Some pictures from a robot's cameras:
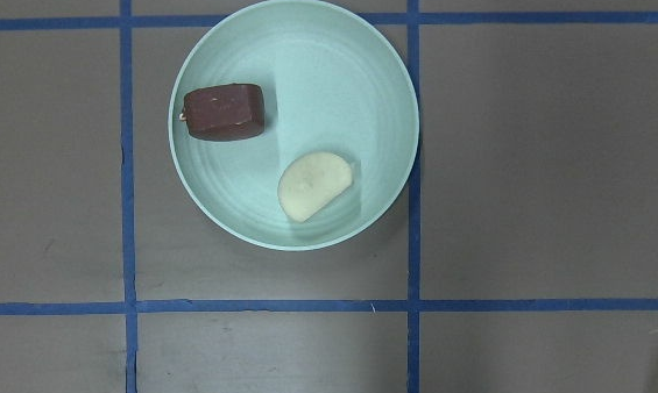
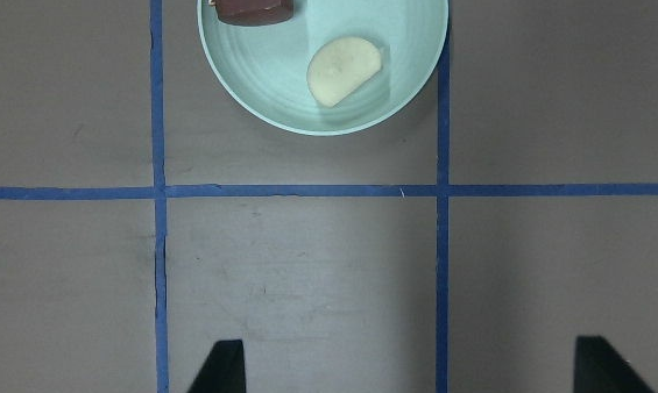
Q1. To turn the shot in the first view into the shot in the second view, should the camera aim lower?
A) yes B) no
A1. A) yes

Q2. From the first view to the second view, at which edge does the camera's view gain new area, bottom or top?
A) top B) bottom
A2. B) bottom

